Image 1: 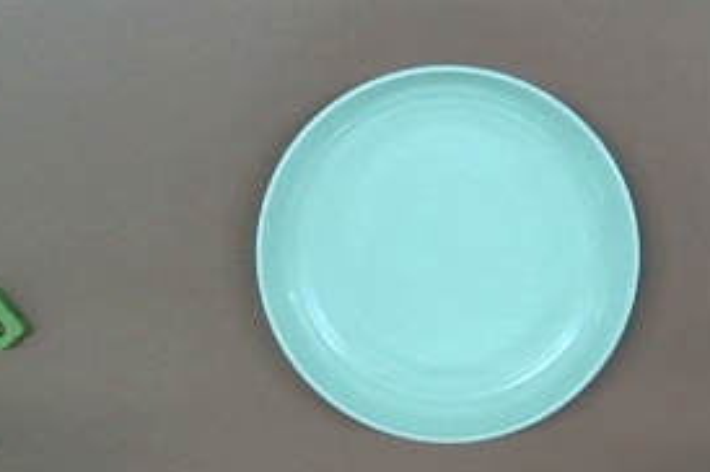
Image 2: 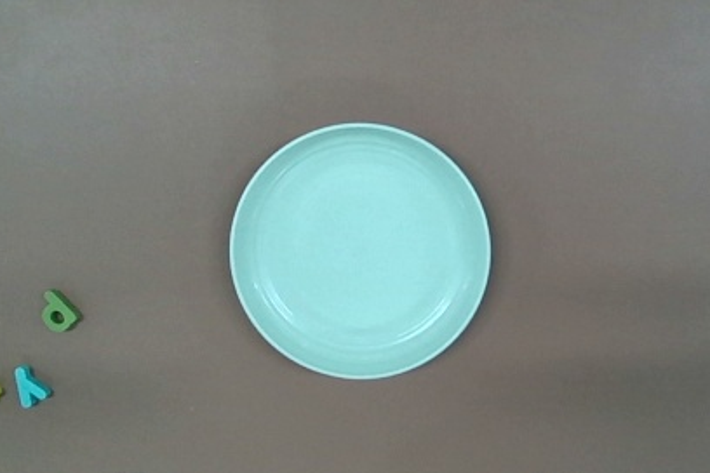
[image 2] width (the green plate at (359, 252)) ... 0.199 metres
